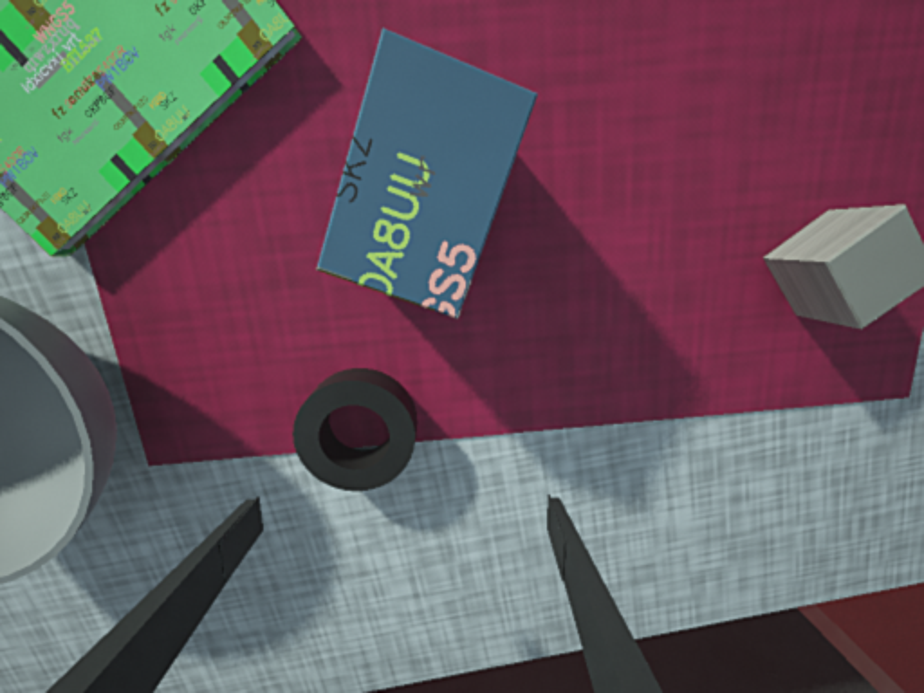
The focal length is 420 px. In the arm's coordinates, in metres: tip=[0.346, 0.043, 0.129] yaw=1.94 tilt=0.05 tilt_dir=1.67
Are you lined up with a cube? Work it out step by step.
Cube: at (850, 264)
Where the gripper would land: (413, 442)
Error right in the picture ≈ 0.175 m
Error up in the picture ≈ 0.079 m
Picture right, in the arm's axes = (cos(yaw), sin(yaw)) = (cos(1.94), sin(1.94)) = (-0.361, 0.933)
Picture up, in the arm's axes = (-sin(yaw), cos(yaw)) = (-0.933, -0.361)
Move = error right × picture right + error up × picture up = 0.175 × (-0.361, 0.933) + 0.079 × (-0.933, -0.361) = (-0.137, 0.135) m
New position = tip + move = (0.346, 0.043) + (-0.137, 0.135) = (0.209, 0.178) m
Length of the move = √((-0.137)² + 0.135²) = 0.192 m
Lined up (within 0.02 m)? 0.192 ≥ 0.02, so no
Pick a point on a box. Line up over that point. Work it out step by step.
Box: at (423, 175)
Where the gripper would land: (413, 442)
Error right in the picture ≈ 0.010 m
Error up in the picture ≈ 0.108 m
Picture right, in the arm's axes = (cos(yaw), sin(yaw)) = (cos(1.94), sin(1.94)) = (-0.361, 0.933)
Picture up, in the arm's axes = (-sin(yaw), cos(yaw)) = (-0.933, -0.361)
Move = error right × picture right + error up × picture up = 0.010 × (-0.361, 0.933) + 0.108 × (-0.933, -0.361) = (-0.104, -0.030) m
New position = tip + move = (0.346, 0.043) + (-0.104, -0.030) = (0.242, 0.013) m
Length of the move = √((-0.104)² + (-0.030)²) = 0.108 m
Lined up to begin with (within 0.02 m)? 0.108 ≥ 0.02, so no
